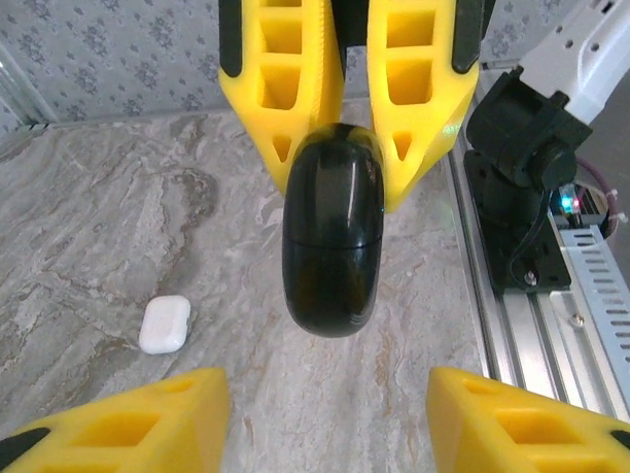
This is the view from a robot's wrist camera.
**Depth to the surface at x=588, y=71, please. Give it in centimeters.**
Looks like 28.8 cm.

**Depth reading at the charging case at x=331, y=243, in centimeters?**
About 8.3 cm from the camera.

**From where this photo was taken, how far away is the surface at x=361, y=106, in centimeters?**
About 60.1 cm.

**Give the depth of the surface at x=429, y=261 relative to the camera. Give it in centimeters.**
41.4 cm.

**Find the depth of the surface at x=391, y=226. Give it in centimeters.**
Roughly 45.0 cm.

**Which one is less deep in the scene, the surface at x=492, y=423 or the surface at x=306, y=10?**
The surface at x=492, y=423 is closest.

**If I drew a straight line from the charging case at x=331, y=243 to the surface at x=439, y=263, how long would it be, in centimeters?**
Straight line: 35.1 cm.

